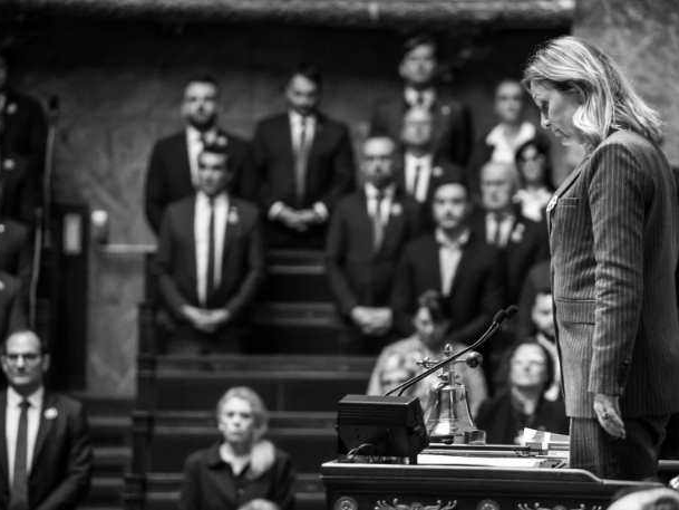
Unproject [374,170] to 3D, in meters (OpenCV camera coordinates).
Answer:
(0.20, -0.49, 16.39)

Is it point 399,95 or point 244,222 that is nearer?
point 244,222

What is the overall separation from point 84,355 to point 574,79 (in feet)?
42.3

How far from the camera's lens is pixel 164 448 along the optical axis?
15.3 m

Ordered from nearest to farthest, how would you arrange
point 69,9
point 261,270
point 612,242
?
1. point 612,242
2. point 261,270
3. point 69,9

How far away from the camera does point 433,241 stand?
52.0 ft

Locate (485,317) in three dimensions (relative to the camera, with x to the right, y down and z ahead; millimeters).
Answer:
(796, 340, 15531)

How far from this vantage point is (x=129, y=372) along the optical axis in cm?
1944

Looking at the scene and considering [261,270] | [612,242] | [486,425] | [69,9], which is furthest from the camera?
[69,9]

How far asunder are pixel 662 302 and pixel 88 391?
12.9 meters

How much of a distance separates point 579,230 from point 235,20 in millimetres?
12869

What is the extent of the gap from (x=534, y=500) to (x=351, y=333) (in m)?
9.51

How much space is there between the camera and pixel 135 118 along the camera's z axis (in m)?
20.3

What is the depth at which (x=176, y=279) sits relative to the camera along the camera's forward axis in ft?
53.3

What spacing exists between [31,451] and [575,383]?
25.2ft

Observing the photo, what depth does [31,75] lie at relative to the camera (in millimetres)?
20314

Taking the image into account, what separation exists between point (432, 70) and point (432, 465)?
1119 centimetres

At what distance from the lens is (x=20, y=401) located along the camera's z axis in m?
14.1

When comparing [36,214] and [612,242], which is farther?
[36,214]

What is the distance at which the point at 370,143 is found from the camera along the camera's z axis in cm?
1650

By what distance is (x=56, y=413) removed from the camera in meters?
14.1

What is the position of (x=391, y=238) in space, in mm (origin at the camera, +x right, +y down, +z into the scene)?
(300, -96, 16297)

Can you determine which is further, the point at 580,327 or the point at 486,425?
the point at 486,425
